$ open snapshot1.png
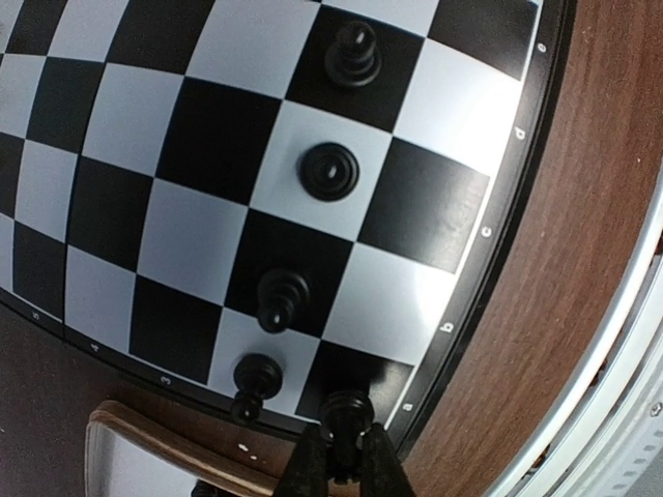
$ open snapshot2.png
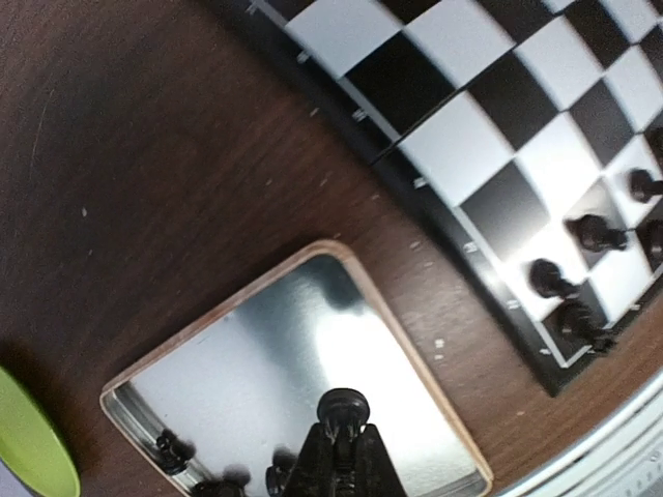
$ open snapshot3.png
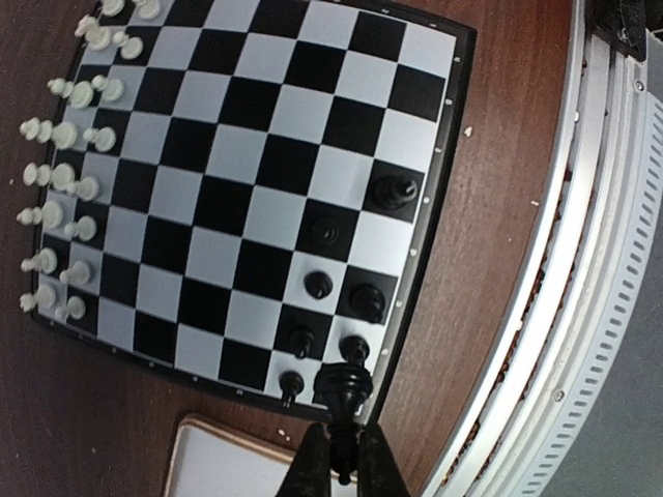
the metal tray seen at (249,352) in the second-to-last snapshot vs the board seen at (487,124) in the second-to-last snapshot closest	the board
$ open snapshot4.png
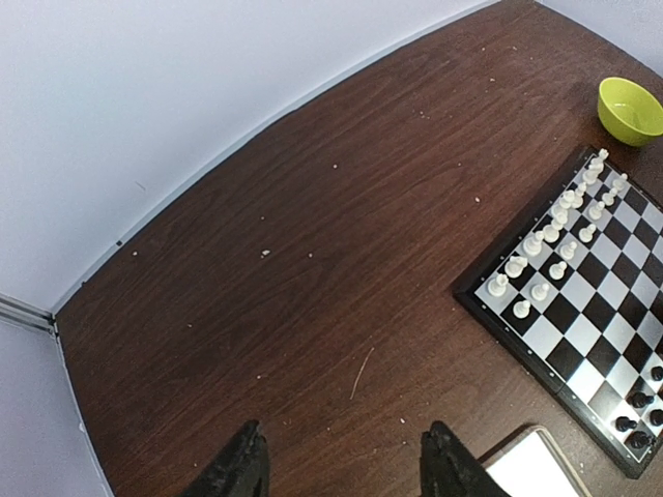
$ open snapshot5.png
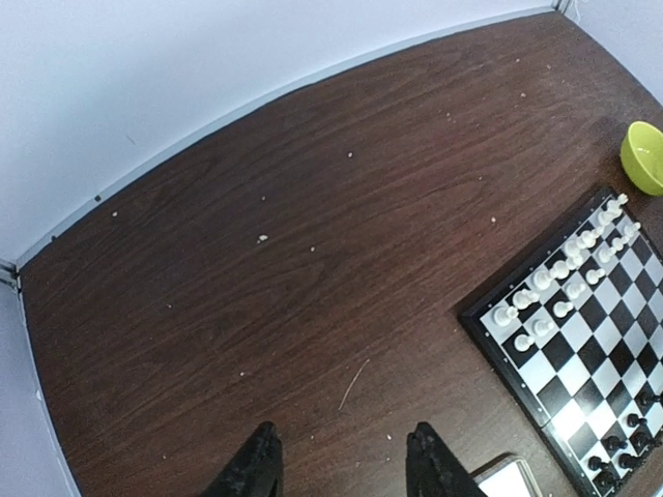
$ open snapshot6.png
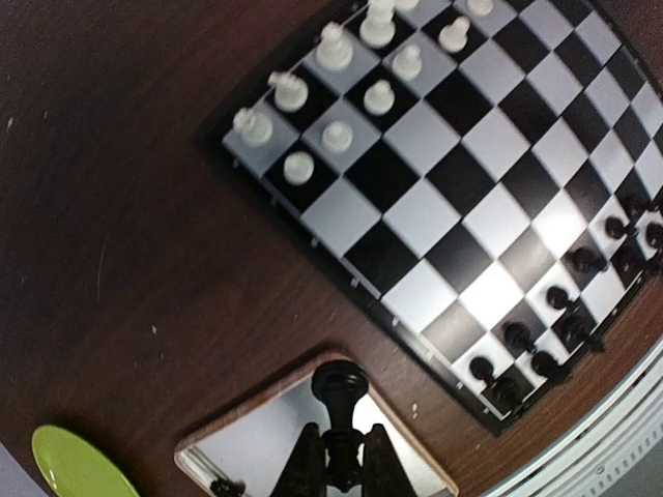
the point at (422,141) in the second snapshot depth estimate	0.120 m
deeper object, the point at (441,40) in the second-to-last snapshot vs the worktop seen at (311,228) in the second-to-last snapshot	the point at (441,40) in the second-to-last snapshot
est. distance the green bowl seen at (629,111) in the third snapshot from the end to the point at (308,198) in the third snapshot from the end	0.494 m
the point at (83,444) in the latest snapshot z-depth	0.230 m
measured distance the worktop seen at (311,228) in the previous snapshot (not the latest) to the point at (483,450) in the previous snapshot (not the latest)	0.288 m
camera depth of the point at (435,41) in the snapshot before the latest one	0.468 m
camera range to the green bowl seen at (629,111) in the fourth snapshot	0.365 m
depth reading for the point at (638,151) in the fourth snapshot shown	0.355 m
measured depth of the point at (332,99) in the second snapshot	0.119 m
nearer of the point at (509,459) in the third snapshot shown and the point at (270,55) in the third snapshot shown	the point at (270,55) in the third snapshot shown
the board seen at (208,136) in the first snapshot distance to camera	0.090 m
